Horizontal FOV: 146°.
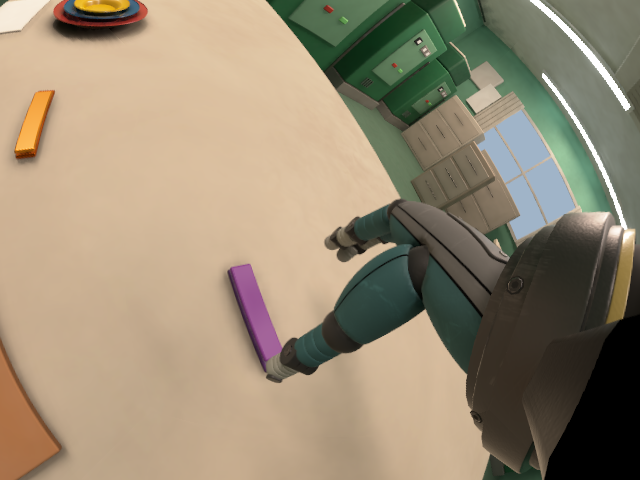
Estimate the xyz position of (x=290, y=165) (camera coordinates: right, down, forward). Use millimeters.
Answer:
(-39, -98, 319)

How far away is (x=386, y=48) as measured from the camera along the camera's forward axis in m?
2.53

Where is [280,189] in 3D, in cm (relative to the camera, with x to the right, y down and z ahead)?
(-4.6, -5.9, 28.6)

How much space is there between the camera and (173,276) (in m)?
0.16

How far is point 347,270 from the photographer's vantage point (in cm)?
30.5

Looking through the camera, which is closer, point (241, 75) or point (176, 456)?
point (176, 456)

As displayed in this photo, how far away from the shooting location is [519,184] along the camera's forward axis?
3.88m

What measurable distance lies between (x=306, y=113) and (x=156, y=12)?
37.8 cm

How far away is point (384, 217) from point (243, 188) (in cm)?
17.2

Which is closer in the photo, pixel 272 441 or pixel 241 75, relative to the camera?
pixel 272 441

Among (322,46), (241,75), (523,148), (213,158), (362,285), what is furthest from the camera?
(523,148)

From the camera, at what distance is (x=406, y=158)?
386.2 centimetres

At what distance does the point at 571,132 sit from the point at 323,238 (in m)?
6.08

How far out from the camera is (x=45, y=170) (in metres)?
0.11

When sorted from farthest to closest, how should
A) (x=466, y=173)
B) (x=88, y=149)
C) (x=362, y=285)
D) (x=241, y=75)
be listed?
(x=466, y=173), (x=241, y=75), (x=88, y=149), (x=362, y=285)

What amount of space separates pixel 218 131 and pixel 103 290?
0.21 m

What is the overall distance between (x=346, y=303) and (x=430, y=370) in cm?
36.0

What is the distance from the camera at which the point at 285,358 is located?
10.3 cm

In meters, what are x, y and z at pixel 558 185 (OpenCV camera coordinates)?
(4.723, -1.079, 3.298)

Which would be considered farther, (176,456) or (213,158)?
(213,158)

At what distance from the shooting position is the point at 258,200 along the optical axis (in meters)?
0.26

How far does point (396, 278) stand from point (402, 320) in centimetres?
1.6

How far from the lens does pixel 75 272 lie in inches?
4.37
